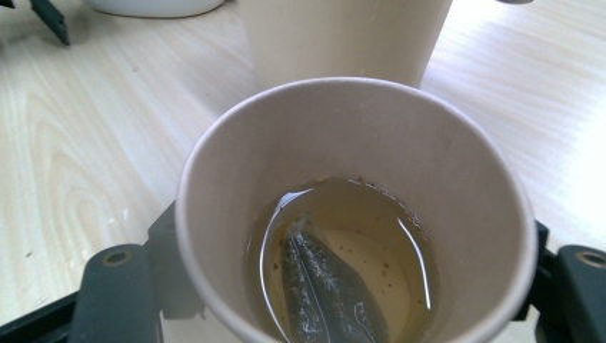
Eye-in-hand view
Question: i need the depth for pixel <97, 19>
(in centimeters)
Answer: 33.1 cm or so.

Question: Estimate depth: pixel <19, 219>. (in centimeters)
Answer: It's 18.0 cm away.

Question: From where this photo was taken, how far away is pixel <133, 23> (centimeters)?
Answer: 32.2 cm or so.

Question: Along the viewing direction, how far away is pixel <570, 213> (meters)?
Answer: About 0.171 m.

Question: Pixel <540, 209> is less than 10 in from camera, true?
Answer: Yep.

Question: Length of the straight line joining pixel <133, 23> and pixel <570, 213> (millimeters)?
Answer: Roughly 401 mm.

